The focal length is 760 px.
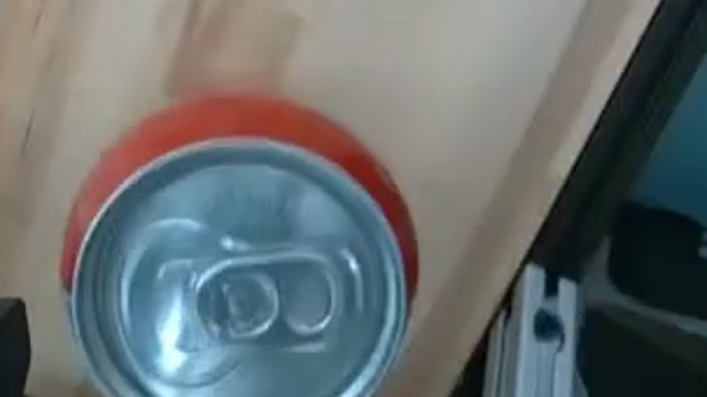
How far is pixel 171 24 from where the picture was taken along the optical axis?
0.230m

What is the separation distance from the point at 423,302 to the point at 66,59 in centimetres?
14.4

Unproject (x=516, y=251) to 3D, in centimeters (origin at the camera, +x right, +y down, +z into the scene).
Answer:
(5.4, 1.8, 26.9)

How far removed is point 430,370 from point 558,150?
0.087 m

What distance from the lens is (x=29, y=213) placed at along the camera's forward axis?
0.768ft

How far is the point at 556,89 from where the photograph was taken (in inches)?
10.20

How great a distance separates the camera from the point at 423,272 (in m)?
0.265

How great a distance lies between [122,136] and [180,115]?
0.084ft

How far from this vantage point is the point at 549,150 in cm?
26.3

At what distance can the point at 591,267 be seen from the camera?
283 millimetres

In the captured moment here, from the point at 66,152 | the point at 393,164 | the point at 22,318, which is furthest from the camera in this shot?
the point at 393,164

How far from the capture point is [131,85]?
232mm

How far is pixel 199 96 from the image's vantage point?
237 millimetres

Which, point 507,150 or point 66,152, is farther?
point 507,150

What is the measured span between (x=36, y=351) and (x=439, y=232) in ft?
0.469

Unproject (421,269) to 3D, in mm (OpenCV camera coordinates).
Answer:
(22, 24, 264)

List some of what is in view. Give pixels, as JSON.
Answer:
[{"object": "red can", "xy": [241, 272]}]

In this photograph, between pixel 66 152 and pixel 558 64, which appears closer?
pixel 66 152
